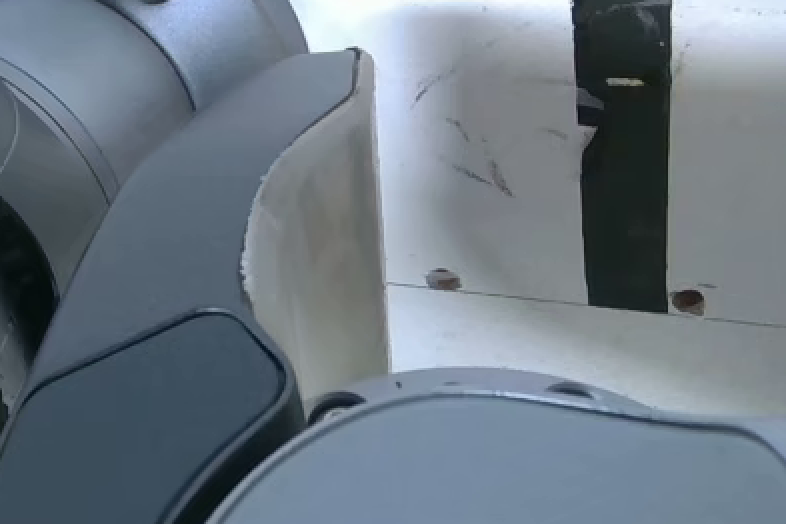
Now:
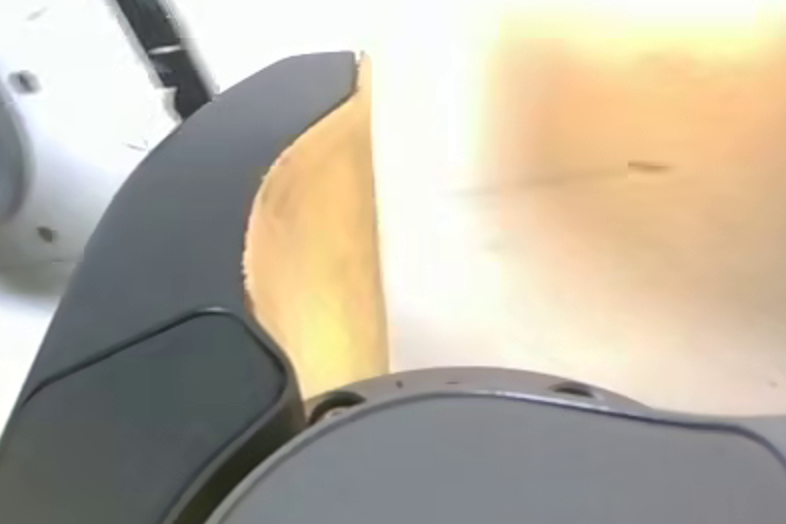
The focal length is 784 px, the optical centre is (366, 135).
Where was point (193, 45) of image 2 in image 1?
[674, 91]
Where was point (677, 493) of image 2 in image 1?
on the gripper
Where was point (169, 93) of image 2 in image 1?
[593, 136]
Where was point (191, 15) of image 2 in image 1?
[699, 55]
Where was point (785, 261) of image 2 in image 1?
out of view
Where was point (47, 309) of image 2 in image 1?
hidden
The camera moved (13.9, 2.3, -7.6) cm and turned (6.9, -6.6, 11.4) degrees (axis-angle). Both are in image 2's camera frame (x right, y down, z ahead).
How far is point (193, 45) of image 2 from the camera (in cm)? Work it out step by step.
Same point in image 1: (674, 91)
Lens distortion: small
Without the rotation = (674, 91) rotated by (-6.9, 6.6, -11.4) degrees = (775, 113)
Shift in x = 775 - 193 = 582 px
Pixels from centre = 775 - 366 = 409 px
Depth = (focal length * move right - pixels from centre * move ahead) / shift = (784 * 13.9 - 409 * (-7.6)) / 582 = (10897.6 - (-3108.4)) / 582 = 14006 / 582 = 24.1 cm
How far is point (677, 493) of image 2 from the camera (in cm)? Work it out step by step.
Same point in image 1: it moves with the camera, so can't triangulate
Depth ~ 5.3 cm
